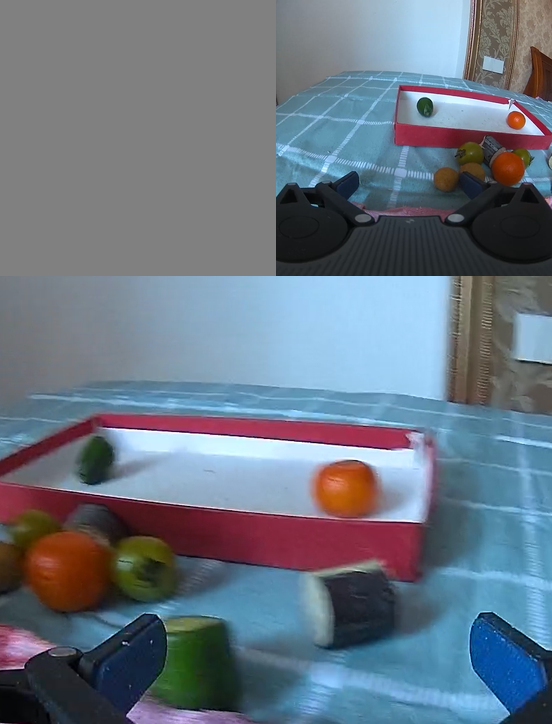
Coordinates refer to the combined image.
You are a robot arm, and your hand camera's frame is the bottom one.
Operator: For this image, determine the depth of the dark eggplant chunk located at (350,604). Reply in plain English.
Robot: Depth: 207 mm.
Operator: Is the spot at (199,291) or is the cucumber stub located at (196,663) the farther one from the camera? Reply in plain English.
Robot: Farther: the spot at (199,291)
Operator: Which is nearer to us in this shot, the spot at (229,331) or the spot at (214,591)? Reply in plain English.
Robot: It's the spot at (214,591).
